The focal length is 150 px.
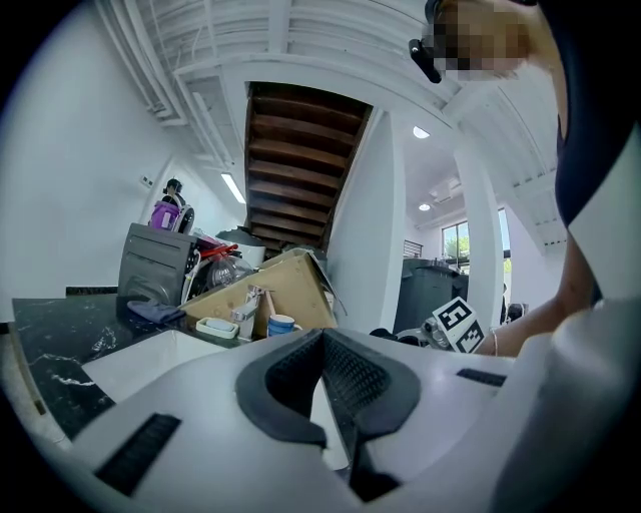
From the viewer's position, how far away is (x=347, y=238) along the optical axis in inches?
66.80

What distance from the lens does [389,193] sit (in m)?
0.927

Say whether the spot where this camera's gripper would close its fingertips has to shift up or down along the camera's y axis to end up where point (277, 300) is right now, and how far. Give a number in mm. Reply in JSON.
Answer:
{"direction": "down", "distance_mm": 87}

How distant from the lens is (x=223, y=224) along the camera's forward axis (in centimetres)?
332.5

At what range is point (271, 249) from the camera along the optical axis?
258.7 cm

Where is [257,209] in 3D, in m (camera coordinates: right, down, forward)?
(-0.957, -0.703, 2.135)

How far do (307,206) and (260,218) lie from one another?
2.569ft

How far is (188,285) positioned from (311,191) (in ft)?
5.898

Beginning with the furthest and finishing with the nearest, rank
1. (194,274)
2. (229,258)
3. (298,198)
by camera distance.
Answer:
(298,198) → (229,258) → (194,274)

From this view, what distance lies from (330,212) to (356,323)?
5.108 ft

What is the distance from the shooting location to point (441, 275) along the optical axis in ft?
2.996

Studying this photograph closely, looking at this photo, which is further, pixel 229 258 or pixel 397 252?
pixel 397 252

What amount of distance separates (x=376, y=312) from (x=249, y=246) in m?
1.215

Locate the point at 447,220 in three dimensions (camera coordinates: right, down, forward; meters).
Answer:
(3.387, -0.957, 3.337)

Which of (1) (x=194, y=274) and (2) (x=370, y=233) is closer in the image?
(1) (x=194, y=274)

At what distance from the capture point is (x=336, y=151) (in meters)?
1.557

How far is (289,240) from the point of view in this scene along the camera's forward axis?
8.202ft

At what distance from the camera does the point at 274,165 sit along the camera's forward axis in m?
1.675

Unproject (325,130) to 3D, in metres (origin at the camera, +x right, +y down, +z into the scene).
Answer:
(0.039, -1.356, 1.357)

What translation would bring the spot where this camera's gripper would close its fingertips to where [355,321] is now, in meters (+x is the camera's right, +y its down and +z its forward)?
(0.240, 0.424, 0.939)

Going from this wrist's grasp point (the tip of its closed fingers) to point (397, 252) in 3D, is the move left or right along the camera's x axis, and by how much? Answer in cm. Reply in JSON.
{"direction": "right", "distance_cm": 42.9}

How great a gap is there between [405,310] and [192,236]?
1287mm

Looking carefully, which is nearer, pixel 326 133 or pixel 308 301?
pixel 308 301

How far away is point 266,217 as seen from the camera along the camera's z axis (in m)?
2.277

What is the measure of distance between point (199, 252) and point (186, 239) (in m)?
0.085

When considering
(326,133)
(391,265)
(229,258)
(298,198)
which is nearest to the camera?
(229,258)

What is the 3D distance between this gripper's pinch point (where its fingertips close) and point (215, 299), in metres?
0.506
